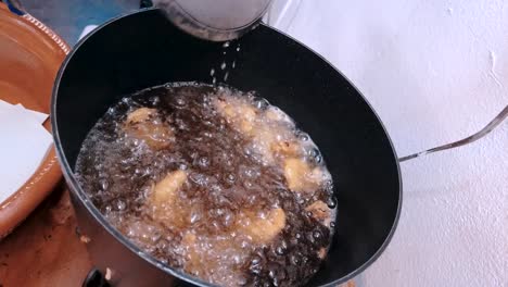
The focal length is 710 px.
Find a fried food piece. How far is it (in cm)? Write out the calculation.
Location: (169, 200)
Edge pixels: (168, 225), (170, 172)
Span in pixels = √((170 - 168)² + (225 - 172)²) = 53 px
Physical span ≈ 4.3 cm
Distance = focal length · physical span / span in pixels = 710 · 4.3 / 53 = 57.6 cm
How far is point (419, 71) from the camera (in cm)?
64.2
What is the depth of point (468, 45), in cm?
59.5
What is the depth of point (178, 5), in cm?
51.1
